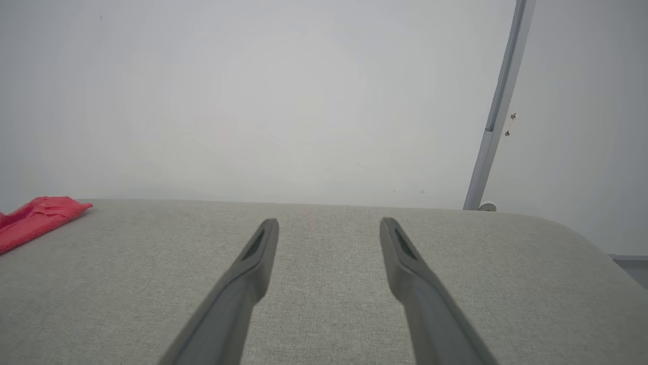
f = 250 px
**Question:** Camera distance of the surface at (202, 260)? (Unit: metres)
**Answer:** around 0.305m

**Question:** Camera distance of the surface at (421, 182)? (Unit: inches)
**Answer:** around 22.8in

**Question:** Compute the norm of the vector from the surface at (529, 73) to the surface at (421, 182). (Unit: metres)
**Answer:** around 0.300m

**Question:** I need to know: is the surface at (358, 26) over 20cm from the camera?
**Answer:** yes

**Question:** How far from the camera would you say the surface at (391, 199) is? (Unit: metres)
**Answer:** around 0.604m

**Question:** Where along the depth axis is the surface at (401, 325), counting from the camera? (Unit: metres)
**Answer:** around 0.230m

